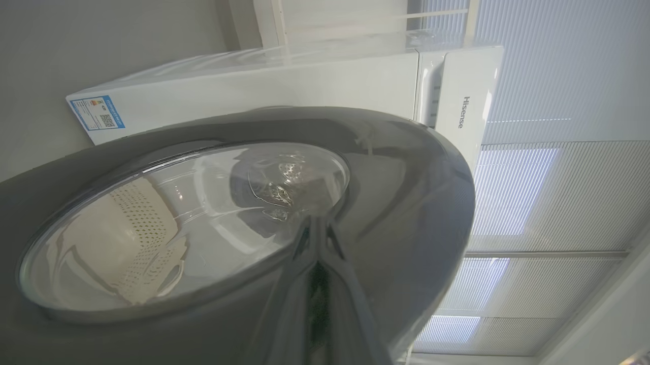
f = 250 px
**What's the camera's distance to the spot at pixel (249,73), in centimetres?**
39.4

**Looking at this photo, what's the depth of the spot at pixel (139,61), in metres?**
0.574

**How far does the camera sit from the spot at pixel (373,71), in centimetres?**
36.8

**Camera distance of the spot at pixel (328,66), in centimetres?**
37.6

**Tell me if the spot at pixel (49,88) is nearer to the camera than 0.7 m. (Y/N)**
Y.

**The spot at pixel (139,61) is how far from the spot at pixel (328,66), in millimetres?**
502

